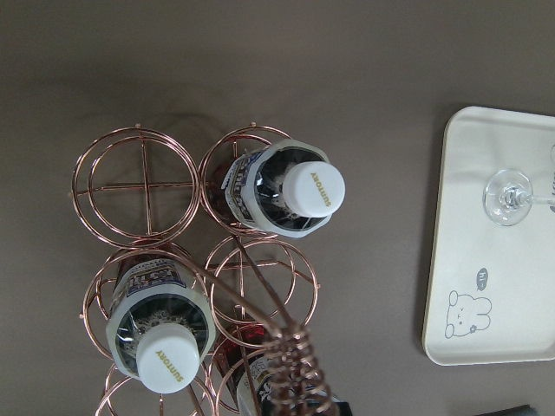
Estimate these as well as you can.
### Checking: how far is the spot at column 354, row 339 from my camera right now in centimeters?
46.3 centimeters.

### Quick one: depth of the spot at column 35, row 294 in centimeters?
38.2 centimeters.

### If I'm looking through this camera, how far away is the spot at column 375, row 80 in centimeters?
43.7 centimeters.

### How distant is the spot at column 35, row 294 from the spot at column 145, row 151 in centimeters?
17.0 centimeters.

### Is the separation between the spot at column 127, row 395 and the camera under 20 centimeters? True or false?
False.

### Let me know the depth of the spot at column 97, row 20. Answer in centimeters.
37.0 centimeters.

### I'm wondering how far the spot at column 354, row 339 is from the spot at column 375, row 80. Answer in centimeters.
29.1 centimeters.

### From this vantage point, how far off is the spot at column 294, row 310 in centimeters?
44.4 centimeters.

